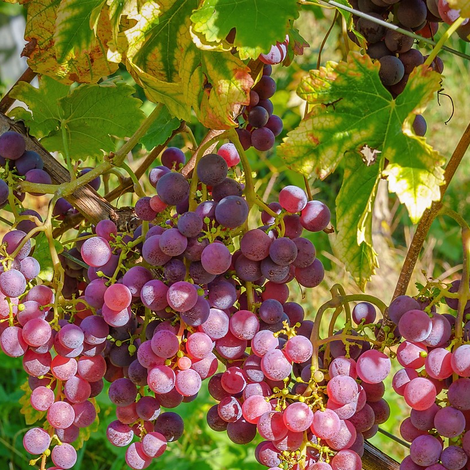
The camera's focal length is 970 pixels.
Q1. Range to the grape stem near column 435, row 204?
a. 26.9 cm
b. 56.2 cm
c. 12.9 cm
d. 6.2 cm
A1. b

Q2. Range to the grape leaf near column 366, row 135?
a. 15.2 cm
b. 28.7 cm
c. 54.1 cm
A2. c

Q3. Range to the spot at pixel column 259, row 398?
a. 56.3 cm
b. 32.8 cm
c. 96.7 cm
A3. a

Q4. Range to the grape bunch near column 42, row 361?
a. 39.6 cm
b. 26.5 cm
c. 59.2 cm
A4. c

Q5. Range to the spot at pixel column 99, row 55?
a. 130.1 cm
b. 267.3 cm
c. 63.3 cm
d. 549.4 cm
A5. c

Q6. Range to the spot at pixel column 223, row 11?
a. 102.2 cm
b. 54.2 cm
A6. b

